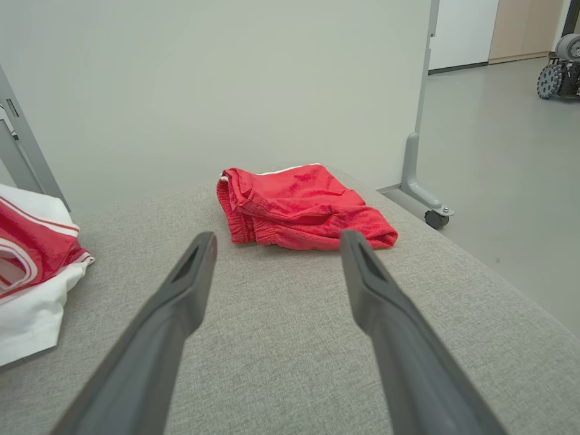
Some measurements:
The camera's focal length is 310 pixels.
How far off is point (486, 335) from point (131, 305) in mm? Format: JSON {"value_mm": 275}
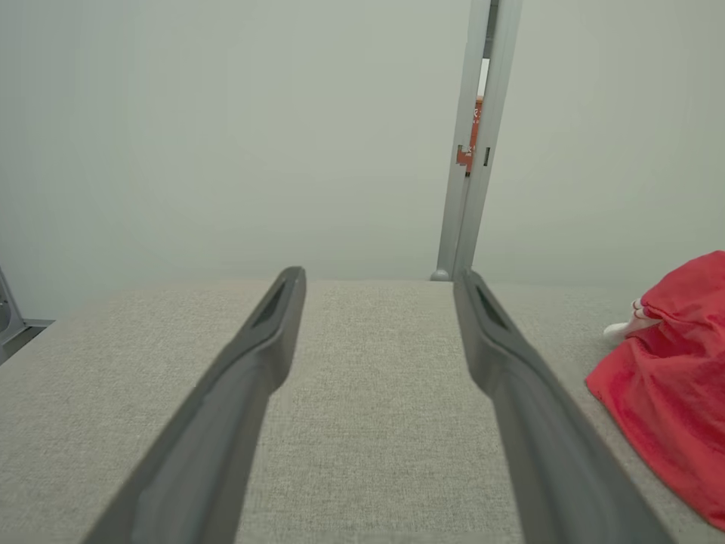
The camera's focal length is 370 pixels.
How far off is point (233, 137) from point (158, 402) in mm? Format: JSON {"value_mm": 516}
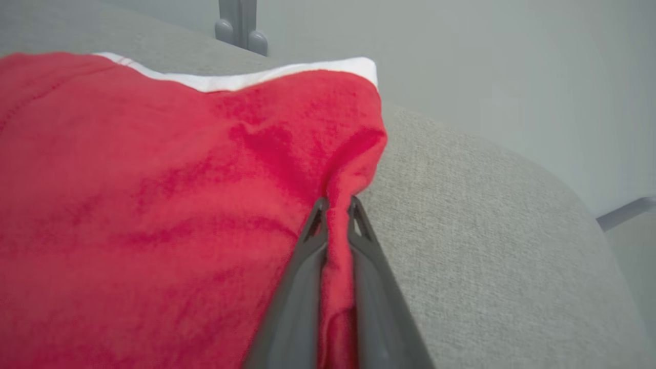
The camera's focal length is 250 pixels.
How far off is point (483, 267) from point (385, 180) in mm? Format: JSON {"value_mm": 86}
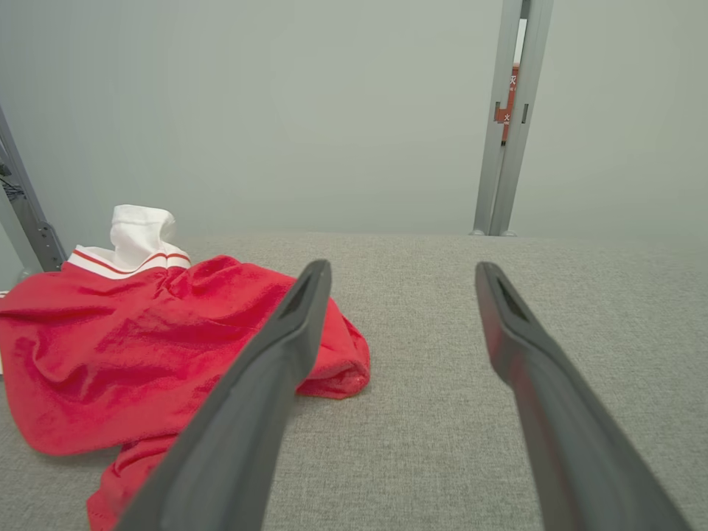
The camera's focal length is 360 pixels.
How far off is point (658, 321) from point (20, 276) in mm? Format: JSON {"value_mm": 901}
